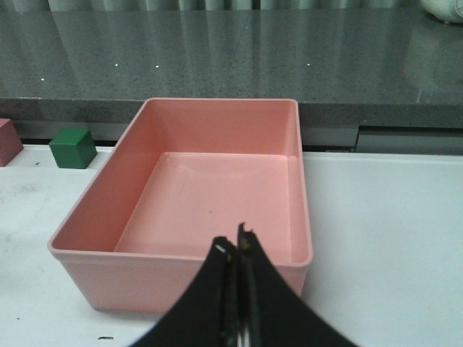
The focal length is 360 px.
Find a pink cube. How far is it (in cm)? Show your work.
Position in the image: (15, 147)
Opposite edges: (11, 121), (11, 160)
Span in pixels = 160 - 121 = 39 px
Real span ≈ 6.7 cm
Distance = focal length · real span / span in pixels = 360 · 6.7 / 39 = 61.8 cm
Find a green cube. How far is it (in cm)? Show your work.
Position in the image: (73, 148)
Opposite edges: (73, 129), (73, 168)
Span in pixels = 168 - 129 = 39 px
Real span ≈ 6.5 cm
Distance = focal length · real span / span in pixels = 360 · 6.5 / 39 = 60.0 cm
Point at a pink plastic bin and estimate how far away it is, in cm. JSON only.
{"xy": [197, 168], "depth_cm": 57.9}
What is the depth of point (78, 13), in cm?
102.4
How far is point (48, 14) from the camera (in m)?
1.023
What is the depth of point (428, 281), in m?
0.400
